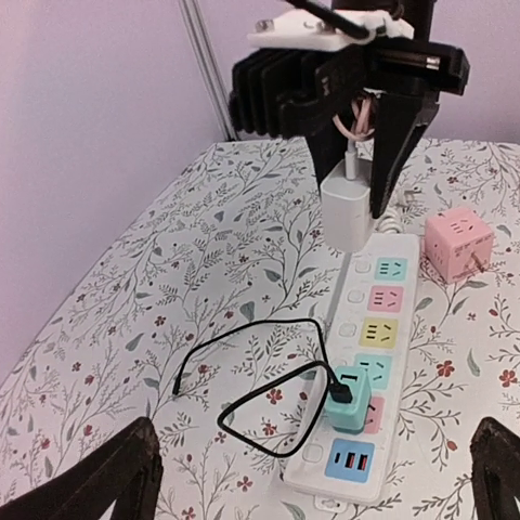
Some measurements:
After trading the spots of the plug seen at (x=347, y=412) and the cube seen at (x=458, y=243), which way would the cube seen at (x=458, y=243) have moved in the picture, left or right? left
If someone looks at this photo as it is, which side, right or left, should they search for the plug seen at (x=347, y=412)? right
In a horizontally flipped copy of this image, which side of the power strip seen at (x=345, y=466) would the cube seen at (x=458, y=243) be on, left or right? left
